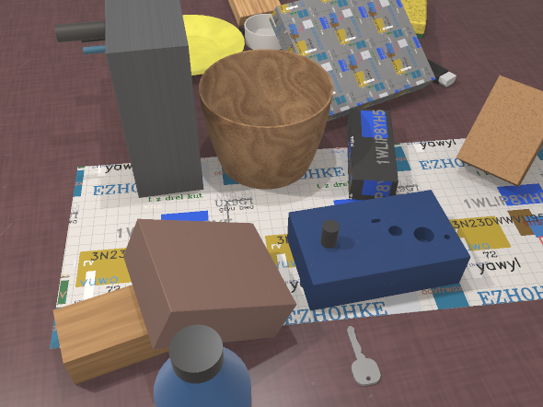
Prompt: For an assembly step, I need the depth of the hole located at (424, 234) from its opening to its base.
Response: 1.5 centimetres

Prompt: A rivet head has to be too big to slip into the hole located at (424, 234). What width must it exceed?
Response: 1.9 centimetres

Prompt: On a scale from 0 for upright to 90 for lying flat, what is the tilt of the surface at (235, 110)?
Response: 12°

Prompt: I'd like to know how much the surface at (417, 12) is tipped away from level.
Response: 0°

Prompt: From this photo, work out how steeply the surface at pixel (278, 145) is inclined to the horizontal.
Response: 84°

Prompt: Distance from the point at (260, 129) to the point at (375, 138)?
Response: 15.8 centimetres

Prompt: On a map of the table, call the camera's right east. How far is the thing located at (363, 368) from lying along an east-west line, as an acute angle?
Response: 78°

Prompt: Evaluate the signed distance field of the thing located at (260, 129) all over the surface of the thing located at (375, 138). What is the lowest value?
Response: 3.4 centimetres

